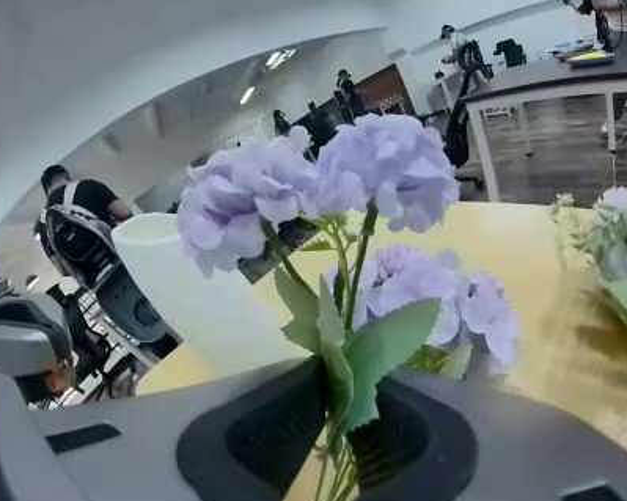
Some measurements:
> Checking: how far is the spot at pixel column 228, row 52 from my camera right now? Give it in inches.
Maybe 97.7 in.
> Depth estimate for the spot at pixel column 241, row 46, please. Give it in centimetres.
The spot at pixel column 241, row 46 sits about 253.0 cm away.
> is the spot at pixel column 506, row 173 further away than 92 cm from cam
Yes
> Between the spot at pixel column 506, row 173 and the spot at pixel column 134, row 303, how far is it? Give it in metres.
approx 2.906 m
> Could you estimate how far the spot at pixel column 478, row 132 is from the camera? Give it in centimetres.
93.7 cm or so.
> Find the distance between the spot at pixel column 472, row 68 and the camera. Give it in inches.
The spot at pixel column 472, row 68 sits about 39.8 in away.
